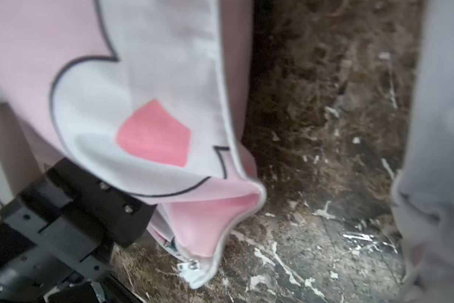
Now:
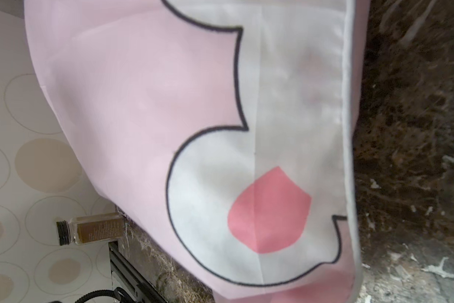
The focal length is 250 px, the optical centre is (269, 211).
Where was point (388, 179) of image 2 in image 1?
[285, 132]
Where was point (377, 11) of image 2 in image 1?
out of view
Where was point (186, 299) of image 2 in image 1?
[126, 266]
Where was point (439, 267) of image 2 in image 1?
[324, 210]
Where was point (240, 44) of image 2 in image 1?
out of view
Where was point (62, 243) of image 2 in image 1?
out of view
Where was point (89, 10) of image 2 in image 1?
out of view
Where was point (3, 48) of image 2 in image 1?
out of view
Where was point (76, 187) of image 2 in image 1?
out of view
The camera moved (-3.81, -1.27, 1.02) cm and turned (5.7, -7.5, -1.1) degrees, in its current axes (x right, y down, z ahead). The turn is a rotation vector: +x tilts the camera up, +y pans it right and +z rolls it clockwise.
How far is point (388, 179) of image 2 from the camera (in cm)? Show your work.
Same point in image 1: (285, 132)
Lens distortion: small, but non-square pixels can throw off triangulation
Depth ≈ 14.4 cm
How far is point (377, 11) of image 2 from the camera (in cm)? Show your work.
Same point in image 1: out of view, so can't triangulate
Depth ≈ 13.8 cm
